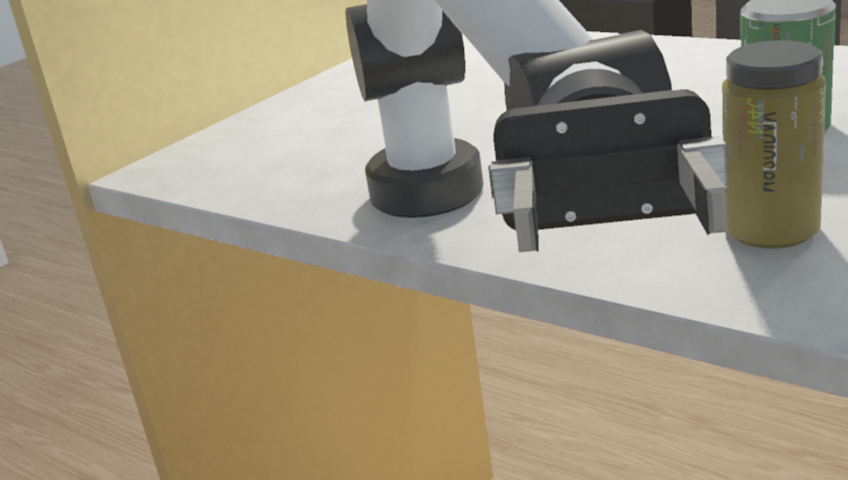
Which sits further from the lens, the jar at [774, 142] or the spot at pixel [5, 140]?
Answer: spot at pixel [5, 140]
I want to know how far the spot at pixel [466, 172] is from the camera. Report lengths in centimeters.
Answer: 83.4
What's the depth to the spot at pixel [729, 22] (centimeters)?
Answer: 284.0
So how far away from us is the spot at pixel [479, 172] in this picture (centimeters)?
Answer: 85.3
what is distance of the spot at pixel [732, 159] to the camera
Report lengths in centimeters.
Answer: 69.9
Quick one: the spot at pixel [794, 182] nearer the lens than the spot at pixel [18, 476]?
Answer: Yep
